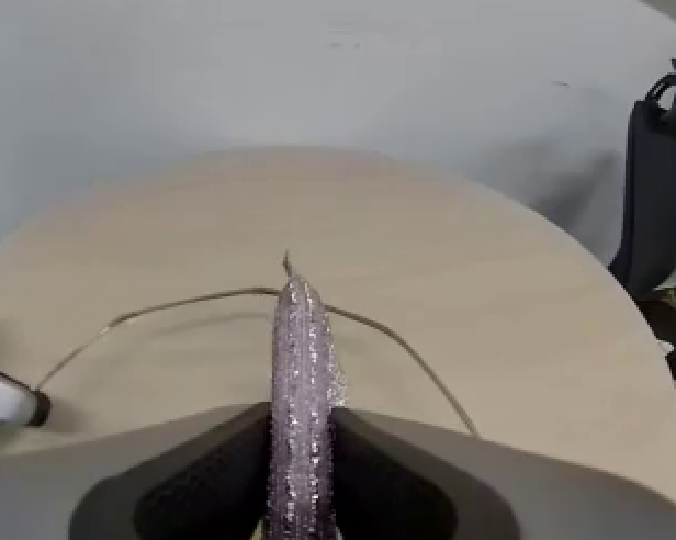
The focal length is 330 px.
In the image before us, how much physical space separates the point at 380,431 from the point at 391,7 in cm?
86.7

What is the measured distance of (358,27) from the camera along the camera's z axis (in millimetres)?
659

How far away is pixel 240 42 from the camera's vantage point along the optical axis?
63.1 cm

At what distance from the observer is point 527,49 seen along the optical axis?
739 millimetres

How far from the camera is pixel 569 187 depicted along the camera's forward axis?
104.5 centimetres

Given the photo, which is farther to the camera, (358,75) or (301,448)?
(358,75)

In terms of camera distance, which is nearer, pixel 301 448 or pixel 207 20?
pixel 301 448

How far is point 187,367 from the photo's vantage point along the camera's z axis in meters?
0.287

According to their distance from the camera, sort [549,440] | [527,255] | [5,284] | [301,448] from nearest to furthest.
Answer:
[301,448] → [549,440] → [5,284] → [527,255]

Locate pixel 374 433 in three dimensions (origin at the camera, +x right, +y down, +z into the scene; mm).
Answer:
(11, 48, 93)

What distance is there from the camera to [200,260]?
0.408 m

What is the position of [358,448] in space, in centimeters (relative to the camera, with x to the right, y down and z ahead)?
(0.6, 5.1, 9.0)

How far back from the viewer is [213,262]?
16.10 inches

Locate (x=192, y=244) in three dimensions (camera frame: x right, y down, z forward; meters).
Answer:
(-0.203, -0.033, 0.431)

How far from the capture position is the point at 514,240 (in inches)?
20.36

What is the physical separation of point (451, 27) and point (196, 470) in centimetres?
95.1

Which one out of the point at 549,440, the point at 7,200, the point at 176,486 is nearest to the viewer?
the point at 176,486

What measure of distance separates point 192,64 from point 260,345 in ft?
2.263

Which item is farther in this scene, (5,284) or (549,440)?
(5,284)

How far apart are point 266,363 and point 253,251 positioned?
180 mm

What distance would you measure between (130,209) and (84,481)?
21.69 inches

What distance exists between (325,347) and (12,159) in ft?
3.631

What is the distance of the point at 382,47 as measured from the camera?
2.283 feet
